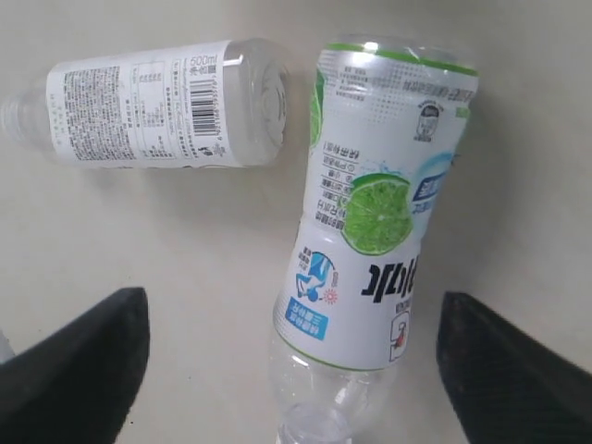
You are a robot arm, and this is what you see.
Which way in the onboard image, up or down, gets the tool pointing at the lime-marked bottle located at (x=389, y=104)? Answer in a sentence.
Nudge it up.

Calculate the tool-frame translation, excluding approach, that aligns the gripper with the barcode-labelled bottle located at (x=194, y=105). Tell me briefly.
48 millimeters left and 39 millimeters up.

Sideways, where's the lime-marked bottle located at (x=389, y=104) compared to the fingertips? Answer in a sentence.
That's 35 millimeters right.

